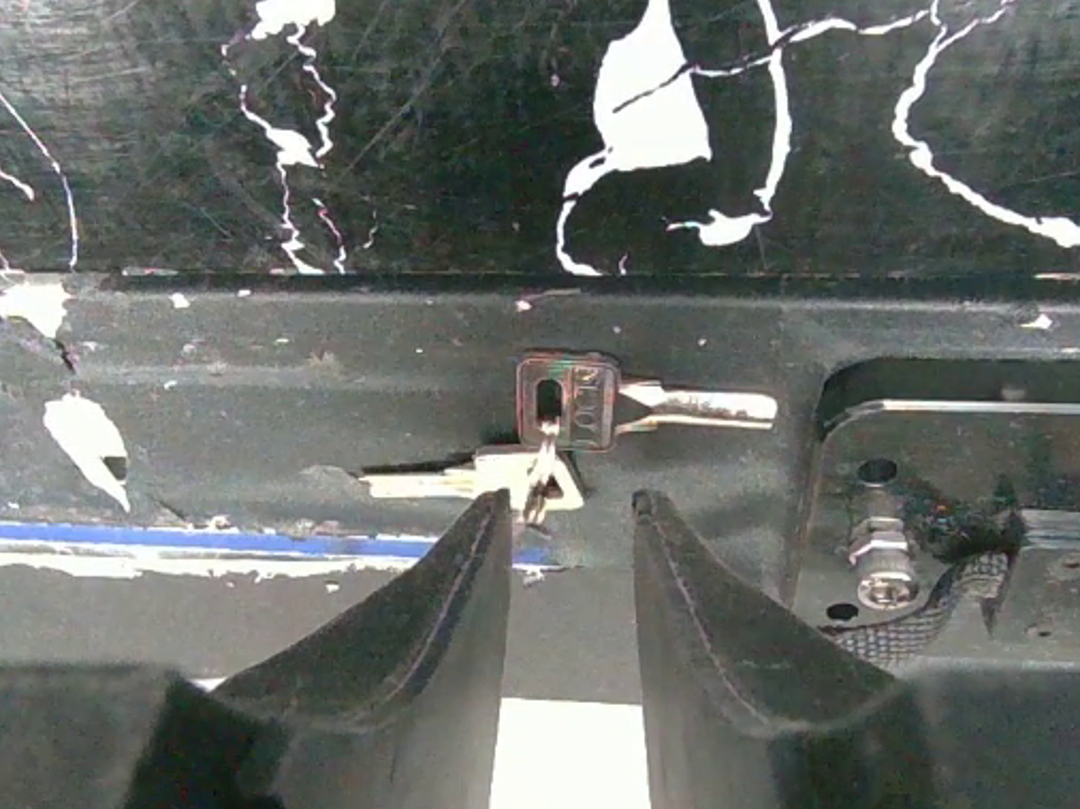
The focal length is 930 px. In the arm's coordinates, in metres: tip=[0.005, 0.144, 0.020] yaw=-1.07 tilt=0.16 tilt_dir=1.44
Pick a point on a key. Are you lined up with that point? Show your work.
Key: pixel (570, 385)
Going straight down, the gripper lands at: (542, 458)
Offset right in the picture ≈ 0.005 m
Offset up in the picture ≈ 0.017 m
Picture right, in the arm's axes = (cos(yaw), sin(yaw)) = (cos(-1.07), sin(-1.07)) = (0.480, -0.877)
Picture up, in the arm's axes = (-sin(yaw), cos(yaw)) = (0.877, 0.480)
Move = offset right * picture right + offset up * picture up = 0.005 * (0.480, -0.877) + 0.017 * (0.877, 0.480) = (0.017, 0.004) m
New position = tip + move = (0.005, 0.144) + (0.017, 0.004) = (0.022, 0.148) m
Distance to move = sqrt(0.017^2 + 0.004^2) = 0.017 m
Lined up (within 0.02 m)? 0.017 < 0.02, so yes
